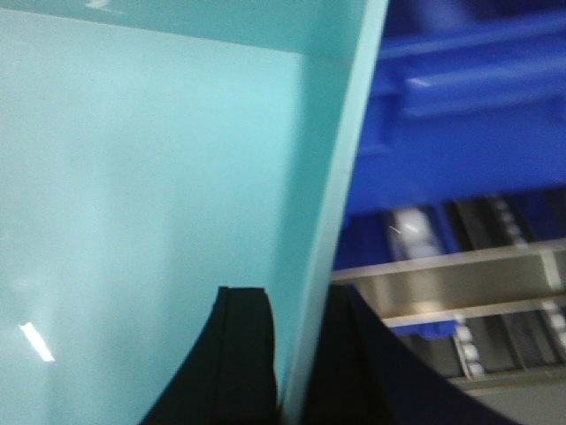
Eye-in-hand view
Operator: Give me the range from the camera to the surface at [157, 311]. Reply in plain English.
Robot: 16.9 cm.
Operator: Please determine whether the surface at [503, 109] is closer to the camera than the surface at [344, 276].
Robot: yes
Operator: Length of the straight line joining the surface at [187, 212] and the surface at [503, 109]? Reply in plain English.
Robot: Just about 20.0 cm.
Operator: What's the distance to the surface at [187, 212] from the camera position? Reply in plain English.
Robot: Around 17.9 cm.
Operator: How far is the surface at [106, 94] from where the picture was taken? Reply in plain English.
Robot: I'd say 18.7 cm.
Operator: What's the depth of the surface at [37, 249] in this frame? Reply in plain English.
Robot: It's roughly 17.8 cm from the lens.
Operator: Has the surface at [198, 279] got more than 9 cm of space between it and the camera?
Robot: yes
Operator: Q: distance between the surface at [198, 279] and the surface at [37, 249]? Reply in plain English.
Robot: Looks like 6.7 cm.
